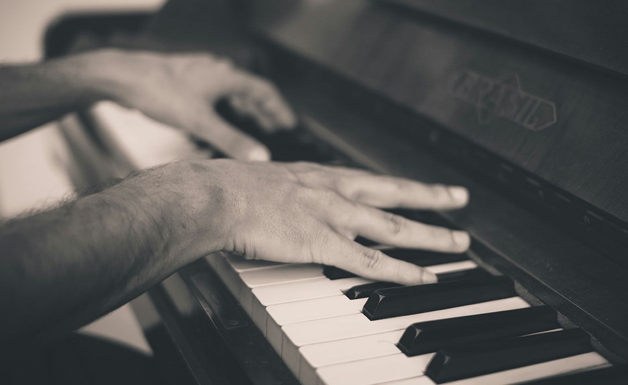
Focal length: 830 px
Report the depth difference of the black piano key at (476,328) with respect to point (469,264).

Approximately -0.074 m.

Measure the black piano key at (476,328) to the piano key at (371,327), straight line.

Approximately 0.058 m.

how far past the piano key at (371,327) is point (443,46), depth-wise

Approximately 0.172 m.

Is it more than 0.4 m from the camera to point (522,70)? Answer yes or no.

Yes.

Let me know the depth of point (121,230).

Approximately 0.464 m.

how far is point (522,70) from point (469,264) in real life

Approximately 0.142 m.

